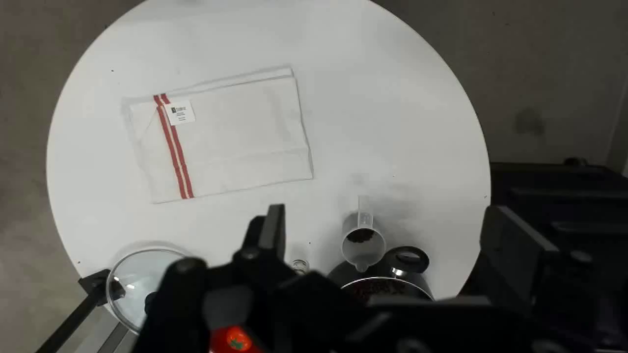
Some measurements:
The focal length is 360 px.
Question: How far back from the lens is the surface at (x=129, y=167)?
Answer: 71.9cm.

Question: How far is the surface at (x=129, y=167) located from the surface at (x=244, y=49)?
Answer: 33.2cm.

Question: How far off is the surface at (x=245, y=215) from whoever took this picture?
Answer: 75.0cm.

